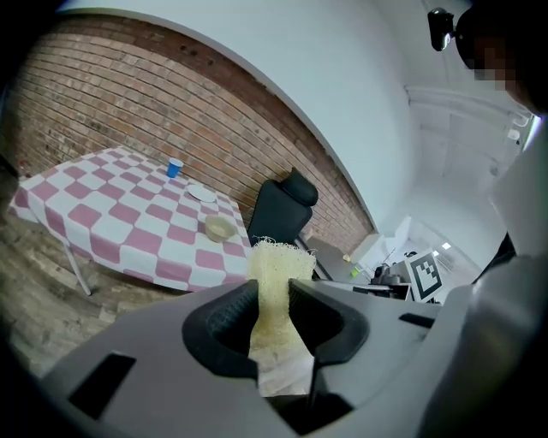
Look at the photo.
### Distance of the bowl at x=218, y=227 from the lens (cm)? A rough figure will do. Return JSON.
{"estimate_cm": 47}

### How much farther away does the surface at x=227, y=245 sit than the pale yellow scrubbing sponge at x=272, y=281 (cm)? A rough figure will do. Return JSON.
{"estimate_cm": 34}

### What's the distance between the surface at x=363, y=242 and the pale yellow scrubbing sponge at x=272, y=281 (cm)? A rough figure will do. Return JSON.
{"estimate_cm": 297}

